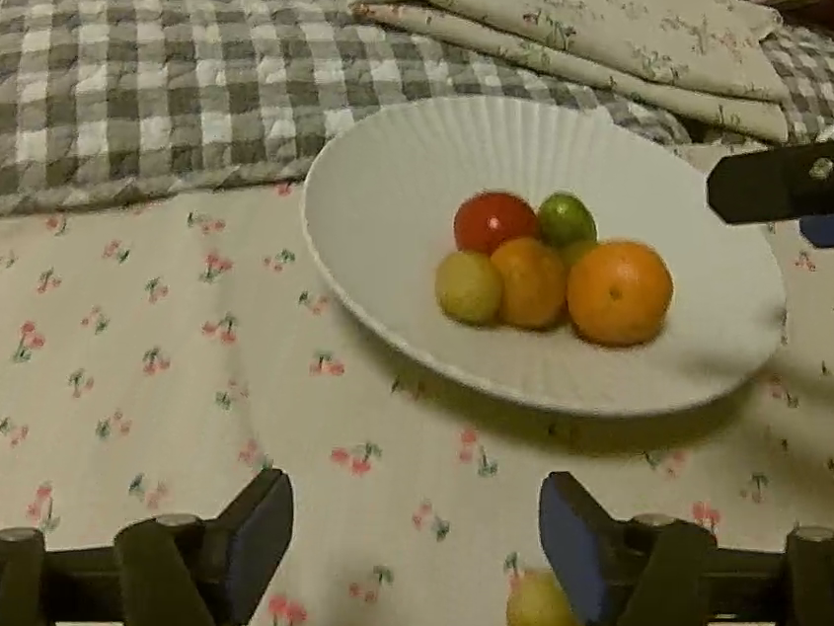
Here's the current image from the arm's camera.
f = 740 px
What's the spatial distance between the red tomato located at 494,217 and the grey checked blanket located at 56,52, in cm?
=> 23.3cm
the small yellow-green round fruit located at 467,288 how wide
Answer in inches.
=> 1.0in
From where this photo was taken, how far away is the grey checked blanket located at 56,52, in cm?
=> 32.2cm
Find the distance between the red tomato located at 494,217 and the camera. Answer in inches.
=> 12.3in
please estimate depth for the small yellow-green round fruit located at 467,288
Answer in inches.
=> 10.6in
